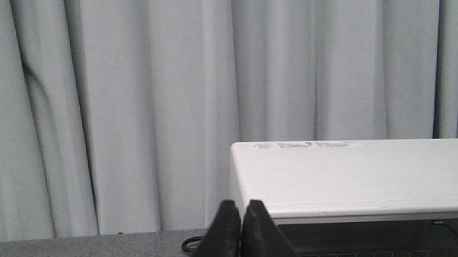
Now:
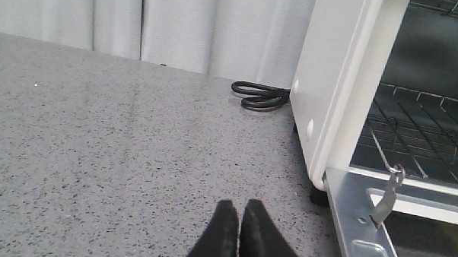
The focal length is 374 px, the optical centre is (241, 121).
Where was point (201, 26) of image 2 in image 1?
[147, 195]
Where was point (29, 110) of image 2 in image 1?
out of view
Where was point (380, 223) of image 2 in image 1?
out of view
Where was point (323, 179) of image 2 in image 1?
out of view
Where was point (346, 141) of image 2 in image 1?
out of view
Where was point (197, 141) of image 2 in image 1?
out of view
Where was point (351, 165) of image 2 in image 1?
out of view
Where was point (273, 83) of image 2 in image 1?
hidden
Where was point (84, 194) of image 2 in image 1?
out of view
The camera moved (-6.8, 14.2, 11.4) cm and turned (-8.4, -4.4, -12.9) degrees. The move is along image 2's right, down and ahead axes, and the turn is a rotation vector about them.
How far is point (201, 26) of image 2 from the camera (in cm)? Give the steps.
In image 1: (147, 195)
Lens distortion: small
Corrected for the turn = (147, 195) rotated by (8.4, 4.4, 12.9) degrees = (170, 120)
Parallax in y = 120 − 26 = 94 px
Pixels from centre = 120 − 121 = -1 px
Depth = (focal length × move down − pixels from centre × move ahead) / parallax = (374 × 14.2 − (-1) × 11.4) / 94 = (5310.8 − (-11.4)) / 94 = 5322.2 / 94 = 56.6 cm
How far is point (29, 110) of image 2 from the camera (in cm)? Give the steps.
In image 1: out of view, so can't triangulate
Depth ≈ 37.1 cm
